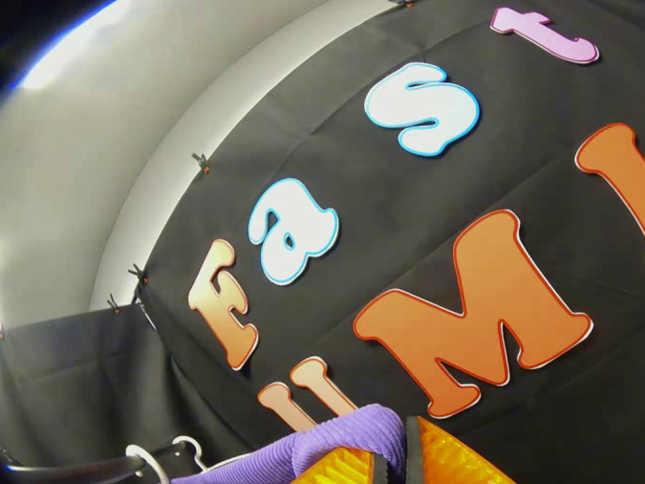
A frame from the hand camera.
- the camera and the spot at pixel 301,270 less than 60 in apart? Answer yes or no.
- Yes.
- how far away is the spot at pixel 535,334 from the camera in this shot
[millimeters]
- 407 mm.
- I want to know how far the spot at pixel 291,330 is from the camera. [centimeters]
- 67.2 cm.
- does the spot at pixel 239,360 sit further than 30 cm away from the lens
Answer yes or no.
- Yes.
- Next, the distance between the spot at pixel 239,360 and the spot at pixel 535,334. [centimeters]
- 72.7 cm.
